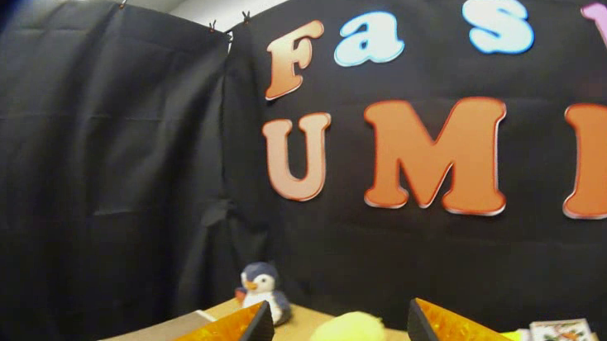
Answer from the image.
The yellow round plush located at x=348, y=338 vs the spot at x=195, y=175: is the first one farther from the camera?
No
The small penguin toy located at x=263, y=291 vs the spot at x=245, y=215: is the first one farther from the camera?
No
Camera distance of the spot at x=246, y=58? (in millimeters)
~1239 millimeters
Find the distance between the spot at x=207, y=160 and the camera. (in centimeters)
~117.9 centimeters
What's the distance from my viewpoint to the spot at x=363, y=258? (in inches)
~29.9 inches
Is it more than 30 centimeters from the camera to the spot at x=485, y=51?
Yes
